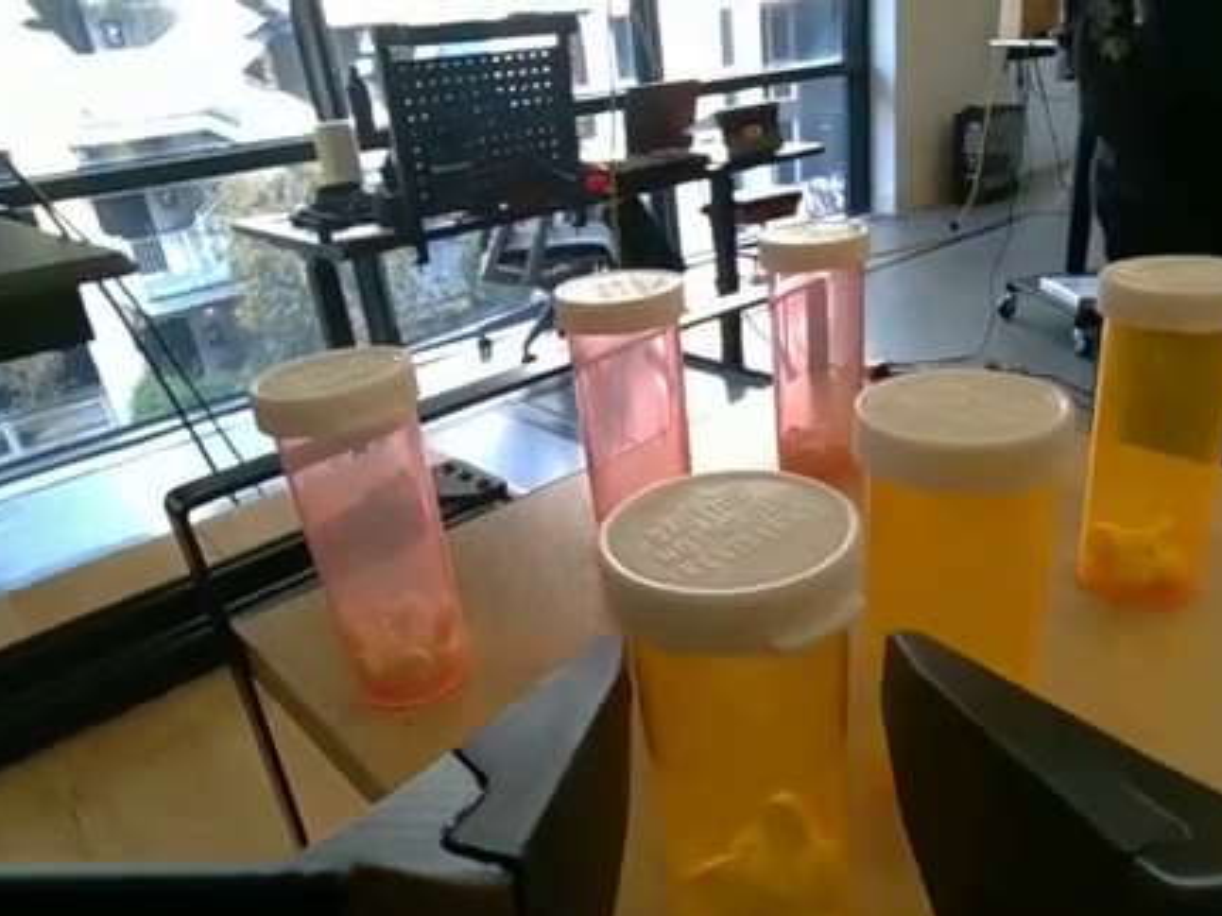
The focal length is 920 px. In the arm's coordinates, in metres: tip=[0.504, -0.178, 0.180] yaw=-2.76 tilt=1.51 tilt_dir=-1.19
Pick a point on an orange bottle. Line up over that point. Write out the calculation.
Orange bottle: pixel (738, 724)
Spot straight below the gripper: (773, 668)
Error right in the image ≈ -0.005 m
Error up in the image ≈ -0.015 m
Image right, in the arm's axes = (cos(yaw), sin(yaw)) = (cos(-2.76), sin(-2.76)) = (-0.928, -0.372)
Image up, in the arm's axes = (-sin(yaw), cos(yaw)) = (0.372, -0.928)
Move = error right × image right + error up × image up = -0.005 × (-0.928, -0.372) + (-0.015) × (0.372, -0.928) = (-0.001, 0.016) m
New position = tip + move = (0.504, -0.178) + (-0.001, 0.016) = (0.503, -0.162) m
Distance to move = √((-0.001)² + 0.016²) = 0.016 m
Lined up already (within 0.02 m)? 0.016 < 0.02, so yes
